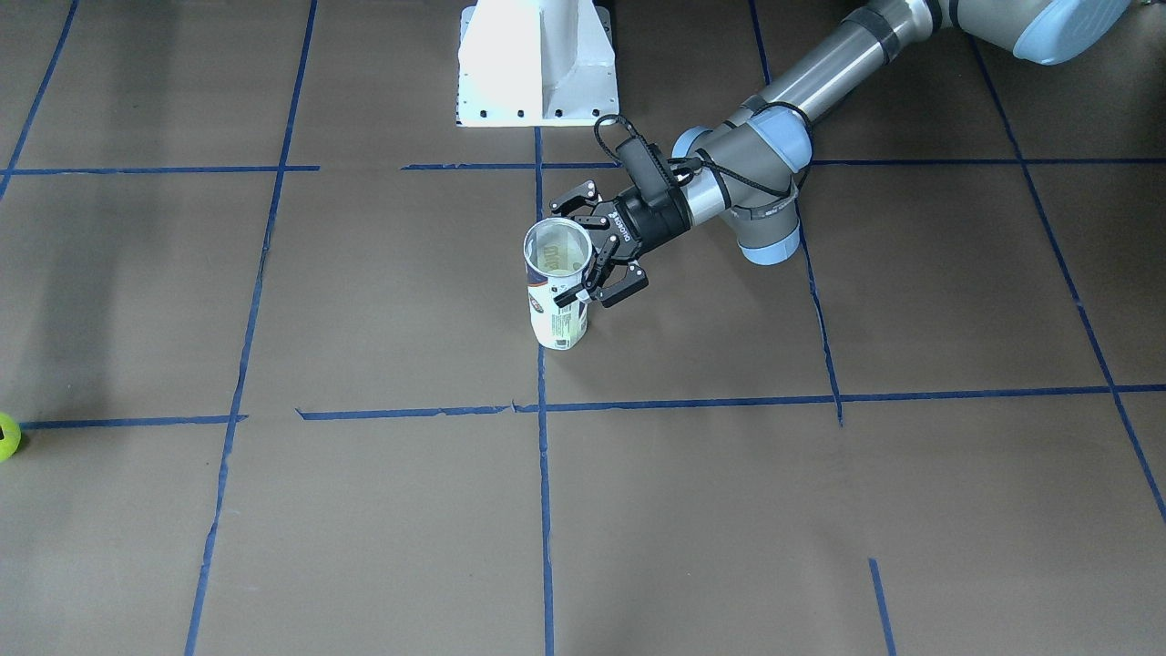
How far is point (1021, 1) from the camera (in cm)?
68.7
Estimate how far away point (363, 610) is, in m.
0.73
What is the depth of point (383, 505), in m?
0.78
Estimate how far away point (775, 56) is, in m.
1.12
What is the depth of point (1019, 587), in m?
0.77
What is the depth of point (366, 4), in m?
1.12
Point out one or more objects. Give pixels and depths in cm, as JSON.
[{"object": "yellow Wilson tennis ball", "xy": [552, 254], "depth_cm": 76.5}]
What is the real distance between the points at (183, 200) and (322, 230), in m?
0.22
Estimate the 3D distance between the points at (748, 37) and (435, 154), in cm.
60.1
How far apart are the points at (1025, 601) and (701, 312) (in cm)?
52.7
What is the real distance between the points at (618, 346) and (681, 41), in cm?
60.5
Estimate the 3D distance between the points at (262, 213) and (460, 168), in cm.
29.9
